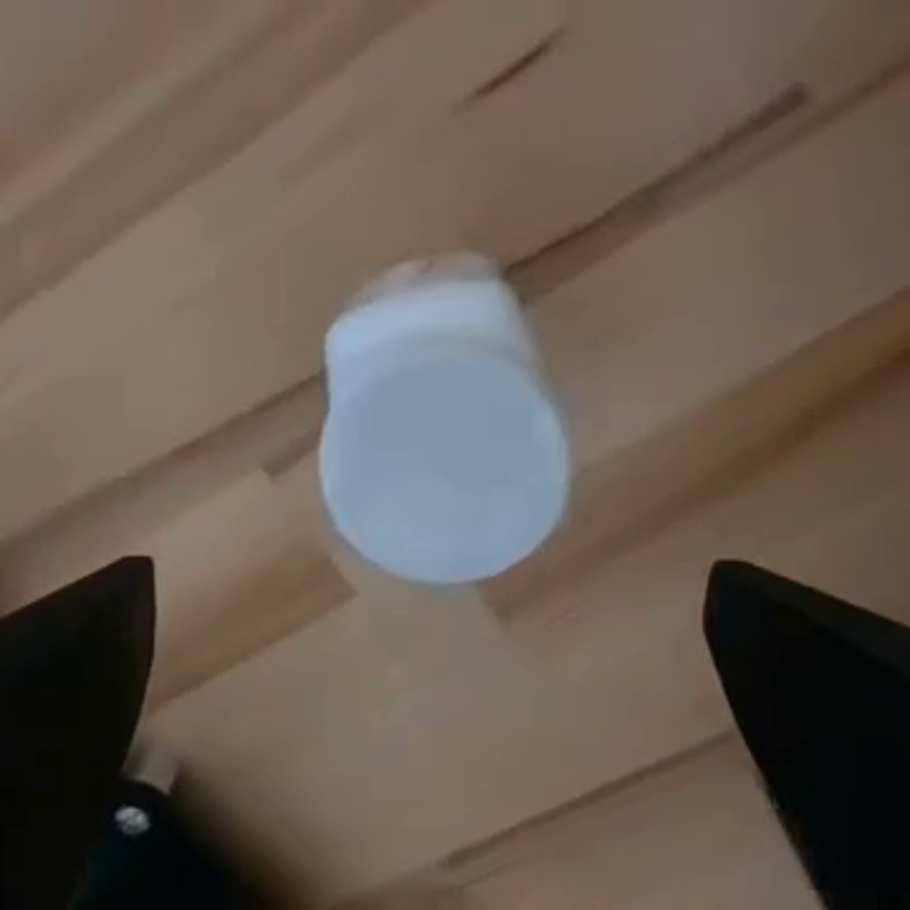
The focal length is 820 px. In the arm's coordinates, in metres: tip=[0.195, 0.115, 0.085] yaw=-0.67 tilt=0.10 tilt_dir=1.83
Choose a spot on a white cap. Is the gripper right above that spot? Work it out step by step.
White cap: pixel (446, 458)
Where the gripper would land: (450, 549)
Offset right in the picture ≈ 0.000 m
Offset up in the picture ≈ 0.015 m
Picture right, in the arm's axes = (cos(yaw), sin(yaw)) = (cos(-0.67), sin(-0.67)) = (0.784, -0.621)
Picture up, in the arm's axes = (-sin(yaw), cos(yaw)) = (0.621, 0.784)
Move = offset right * picture right + offset up * picture up = 0.000 * (0.784, -0.621) + 0.015 * (0.621, 0.784) = (0.009, 0.012) m
Goal = tip + move = (0.195, 0.115) + (0.009, 0.012) = (0.204, 0.127) m
Length of the move = sqrt(0.009^2 + 0.012^2) = 0.015 m
Lined up (within 0.02 m)? 0.015 < 0.02, so yes
